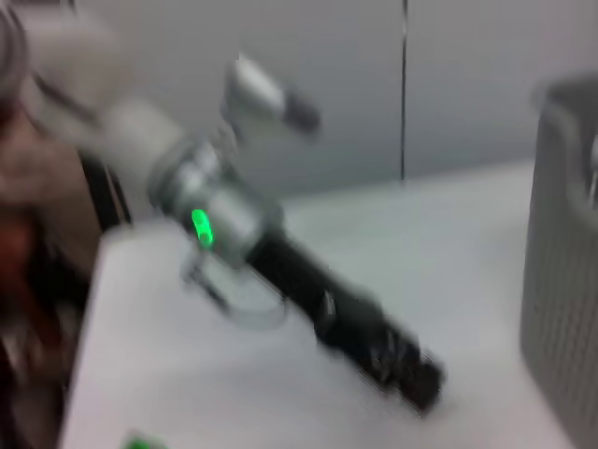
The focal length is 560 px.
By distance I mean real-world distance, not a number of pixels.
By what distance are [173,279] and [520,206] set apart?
1.240ft

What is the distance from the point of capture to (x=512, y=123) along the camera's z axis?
781 mm

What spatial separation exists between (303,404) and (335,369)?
0.135ft

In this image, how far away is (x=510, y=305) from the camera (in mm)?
488

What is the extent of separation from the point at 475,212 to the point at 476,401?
10.35 inches

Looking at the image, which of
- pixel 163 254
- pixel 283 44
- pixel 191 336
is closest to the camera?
pixel 191 336

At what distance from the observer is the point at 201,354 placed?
0.466 m

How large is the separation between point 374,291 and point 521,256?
0.149 meters

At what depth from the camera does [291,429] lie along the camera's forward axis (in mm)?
397

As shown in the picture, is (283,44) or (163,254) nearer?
(163,254)

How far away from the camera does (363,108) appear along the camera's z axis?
2.531 feet

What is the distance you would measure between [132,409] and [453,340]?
25.4cm

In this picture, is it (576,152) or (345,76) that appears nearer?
(576,152)

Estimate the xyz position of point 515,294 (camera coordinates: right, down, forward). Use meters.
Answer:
(0.185, 0.059, 0.499)

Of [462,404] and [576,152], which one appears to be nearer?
[576,152]

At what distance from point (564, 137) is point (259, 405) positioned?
0.893 feet

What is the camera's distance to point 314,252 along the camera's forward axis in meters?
0.576

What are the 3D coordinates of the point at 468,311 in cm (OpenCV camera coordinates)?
(14.0, 7.2, 48.4)

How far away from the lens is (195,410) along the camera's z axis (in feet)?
1.372

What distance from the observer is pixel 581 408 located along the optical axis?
0.349 m

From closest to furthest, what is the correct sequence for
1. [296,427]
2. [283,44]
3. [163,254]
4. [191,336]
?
[296,427]
[191,336]
[163,254]
[283,44]

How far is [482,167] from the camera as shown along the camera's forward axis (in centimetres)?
81.3

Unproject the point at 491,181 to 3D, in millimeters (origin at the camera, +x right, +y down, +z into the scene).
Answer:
(223, -55, 676)
